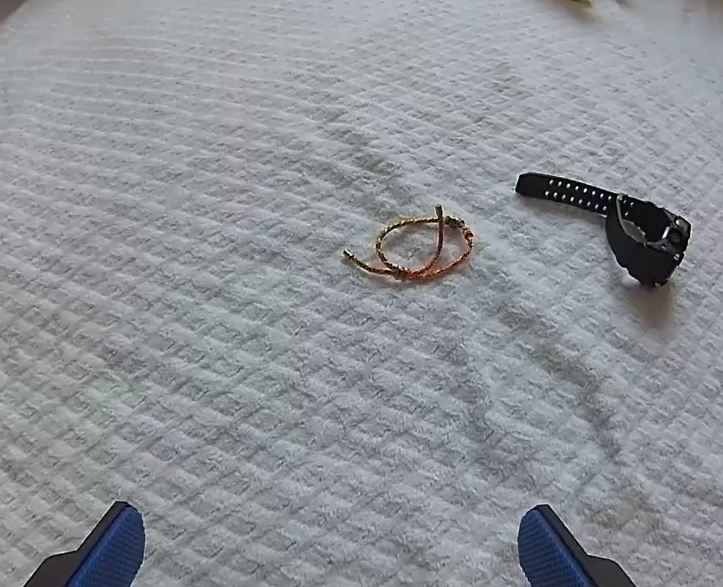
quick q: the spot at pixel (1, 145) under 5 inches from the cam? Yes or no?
No.

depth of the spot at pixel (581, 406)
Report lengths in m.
Estimated at 0.255 meters.

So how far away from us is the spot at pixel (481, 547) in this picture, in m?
Maybe 0.215 meters.

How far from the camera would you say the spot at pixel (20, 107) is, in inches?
Estimated at 13.9 inches.

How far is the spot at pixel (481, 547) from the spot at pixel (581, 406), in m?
Looks like 0.102 meters.

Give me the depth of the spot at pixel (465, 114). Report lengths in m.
The depth is 0.364 meters.

